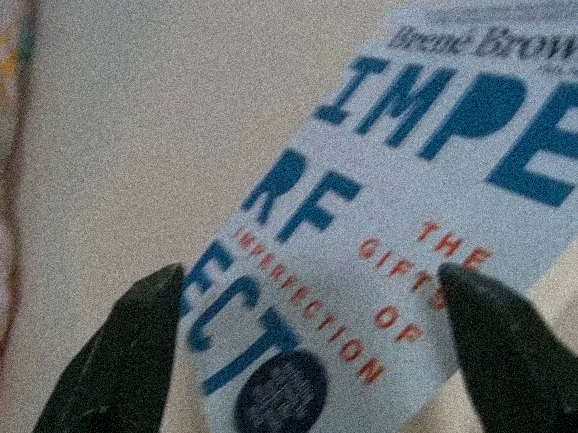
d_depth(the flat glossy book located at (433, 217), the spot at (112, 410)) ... 8 cm.
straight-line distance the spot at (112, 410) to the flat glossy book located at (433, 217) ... 11 cm.
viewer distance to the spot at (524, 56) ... 15 cm.
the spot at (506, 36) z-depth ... 16 cm.
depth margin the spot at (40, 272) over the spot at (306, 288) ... 13 cm.
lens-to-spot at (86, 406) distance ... 6 cm.
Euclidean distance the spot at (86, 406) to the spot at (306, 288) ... 10 cm.
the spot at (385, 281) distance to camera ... 14 cm.
